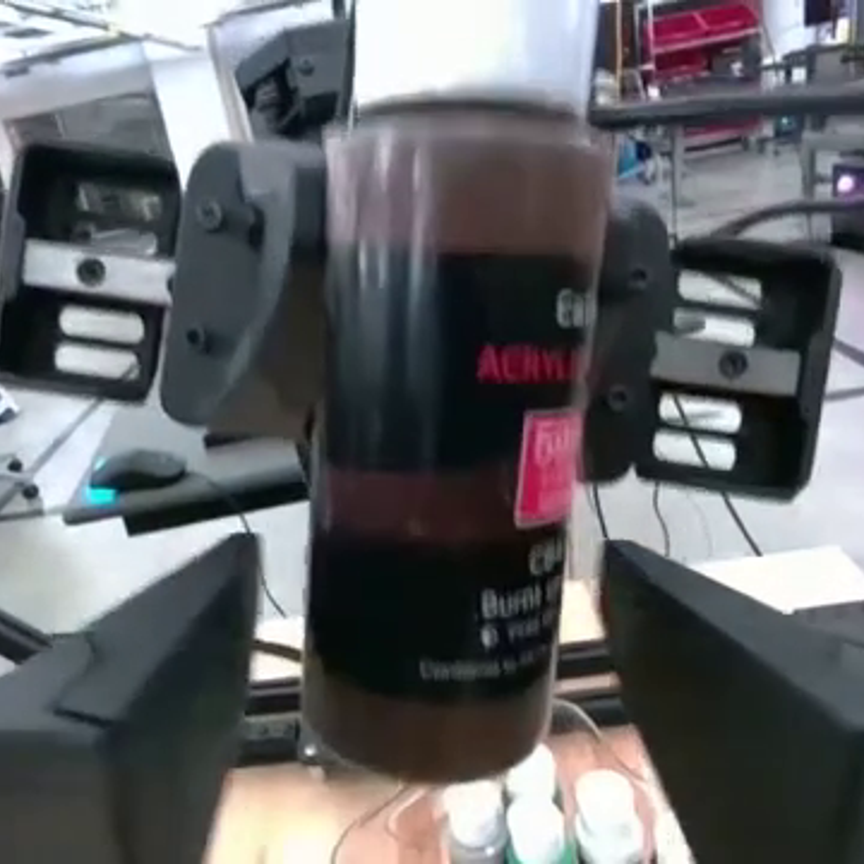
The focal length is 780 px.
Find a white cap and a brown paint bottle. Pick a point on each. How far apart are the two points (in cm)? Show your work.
White cap: pixel (517, 56), depth: about 8.9 cm
Brown paint bottle: pixel (469, 164), depth: about 8.7 cm
Gap in the image plane: about 1.5 cm
Depth gap = 8.9 - 8.7 = 0.2 cm
Straight-line distance = sqrt(gap in the image plane^2 + depth gap^2) = sqrt(1.5^2 + 0.2^2) = 1.5 cm
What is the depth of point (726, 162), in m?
5.641
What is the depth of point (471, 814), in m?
0.448
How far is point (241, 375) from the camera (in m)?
0.140
